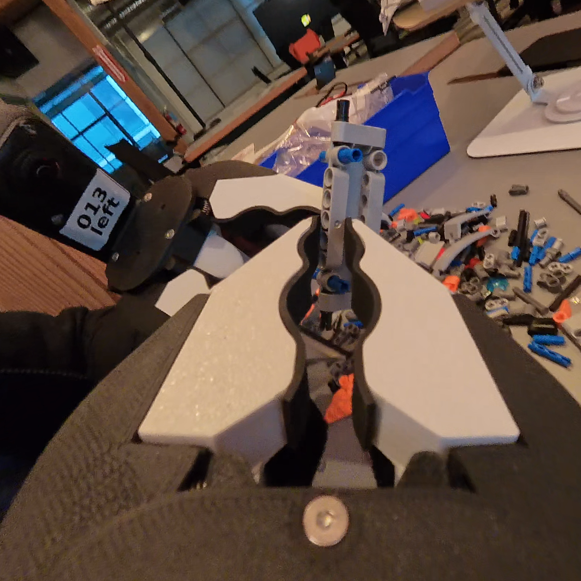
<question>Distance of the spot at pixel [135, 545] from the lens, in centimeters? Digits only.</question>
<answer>5.3</answer>
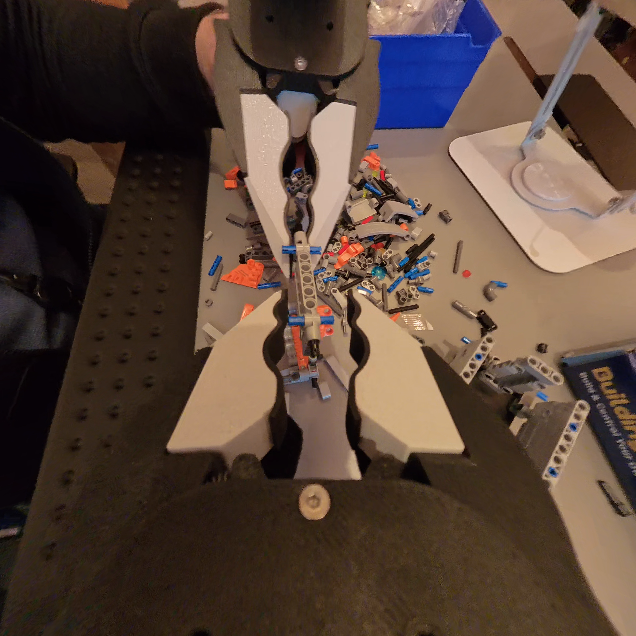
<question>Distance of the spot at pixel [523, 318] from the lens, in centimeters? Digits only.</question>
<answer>27.3</answer>
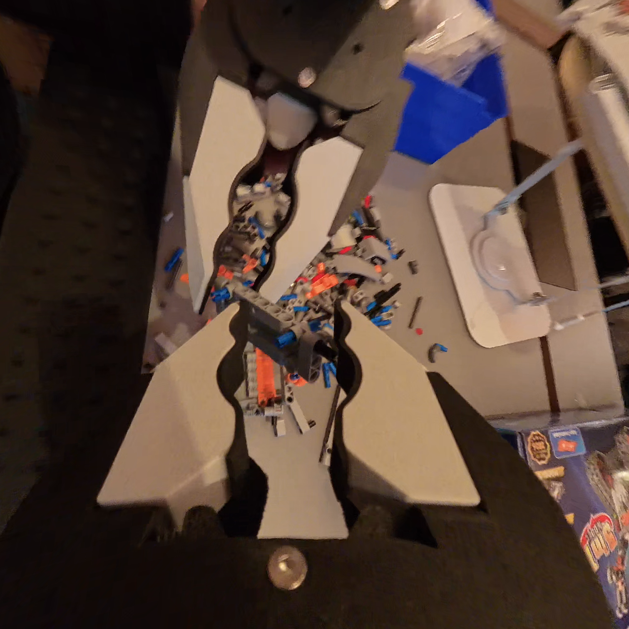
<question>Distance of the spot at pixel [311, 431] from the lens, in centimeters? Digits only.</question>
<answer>30.0</answer>
